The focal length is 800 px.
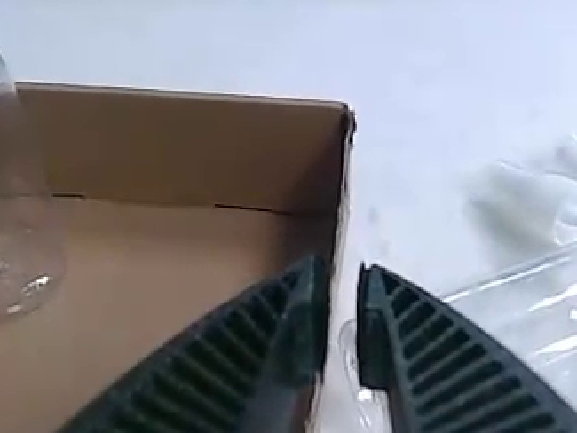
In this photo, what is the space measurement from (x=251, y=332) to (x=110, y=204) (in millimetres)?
221

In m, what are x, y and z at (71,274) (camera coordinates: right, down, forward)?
(-0.078, 0.020, 0.302)

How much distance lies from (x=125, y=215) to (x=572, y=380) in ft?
0.572

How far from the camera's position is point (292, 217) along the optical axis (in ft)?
1.027

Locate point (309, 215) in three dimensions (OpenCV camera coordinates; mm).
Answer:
(8, 0, 313)

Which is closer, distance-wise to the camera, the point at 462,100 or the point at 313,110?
the point at 313,110

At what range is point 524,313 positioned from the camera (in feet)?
0.900

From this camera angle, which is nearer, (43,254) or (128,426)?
(128,426)

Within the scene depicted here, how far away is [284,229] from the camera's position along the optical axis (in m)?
0.309

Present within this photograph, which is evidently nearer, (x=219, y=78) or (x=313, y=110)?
(x=313, y=110)

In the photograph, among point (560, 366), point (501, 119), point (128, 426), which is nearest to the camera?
point (128, 426)

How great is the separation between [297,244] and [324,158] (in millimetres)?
35

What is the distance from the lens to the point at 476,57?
382 millimetres

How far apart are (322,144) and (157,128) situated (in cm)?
6.1

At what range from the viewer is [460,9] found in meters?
0.412

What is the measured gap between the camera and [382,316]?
0.396ft

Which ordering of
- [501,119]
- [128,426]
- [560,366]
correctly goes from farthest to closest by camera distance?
[501,119] > [560,366] > [128,426]

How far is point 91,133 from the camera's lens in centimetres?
30.2

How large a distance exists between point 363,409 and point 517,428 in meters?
0.164

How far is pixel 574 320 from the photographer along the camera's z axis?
0.887 feet

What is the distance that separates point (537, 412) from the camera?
0.095m

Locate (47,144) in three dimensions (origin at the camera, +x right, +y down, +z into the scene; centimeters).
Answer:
(-9.0, -2.7, 30.9)
